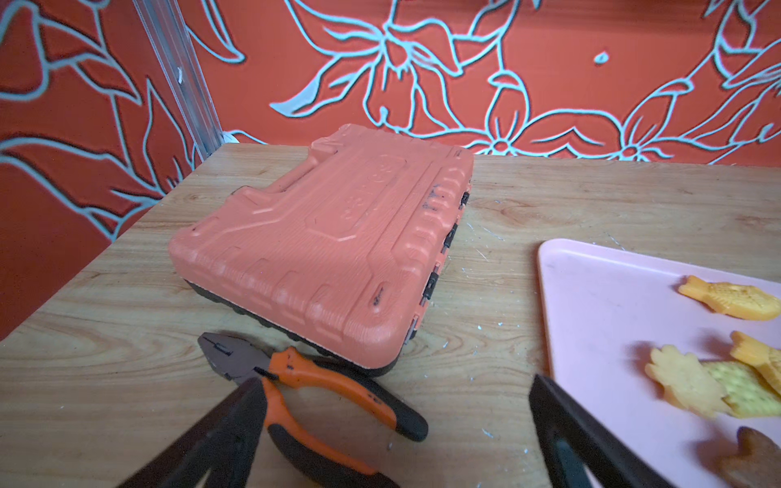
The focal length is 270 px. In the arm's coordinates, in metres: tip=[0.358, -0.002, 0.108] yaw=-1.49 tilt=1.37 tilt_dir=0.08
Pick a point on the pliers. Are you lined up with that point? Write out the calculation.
Pliers: pixel (320, 380)
Going straight down, the gripper lands at: (391, 472)
Gap right in the image ≈ -0.046 m
Gap up in the image ≈ 0.041 m
Image right, in the arm's axes = (cos(yaw), sin(yaw)) = (cos(-1.49), sin(-1.49)) = (0.081, -0.997)
Image up, in the arm's axes = (-sin(yaw), cos(yaw)) = (0.997, 0.081)
Move = gap right × image right + gap up × image up = -0.046 × (0.081, -0.997) + 0.041 × (0.997, 0.081) = (0.037, 0.049) m
Target = tip + move = (0.358, -0.002) + (0.037, 0.049) = (0.395, 0.047) m
Length of the move = √(0.037² + 0.049²) = 0.061 m
Lined up (within 0.02 m)? 0.061 ≥ 0.02, so no
